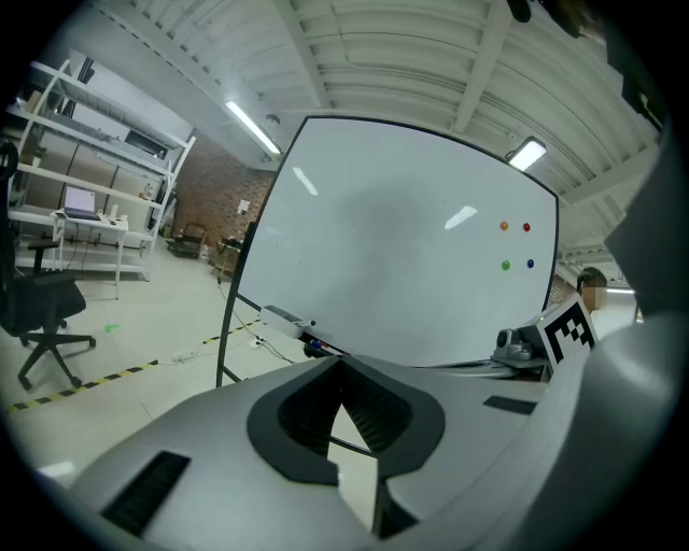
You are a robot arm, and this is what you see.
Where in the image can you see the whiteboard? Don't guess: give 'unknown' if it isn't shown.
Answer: (398,270)
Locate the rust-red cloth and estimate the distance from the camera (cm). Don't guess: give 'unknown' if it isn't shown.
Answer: unknown
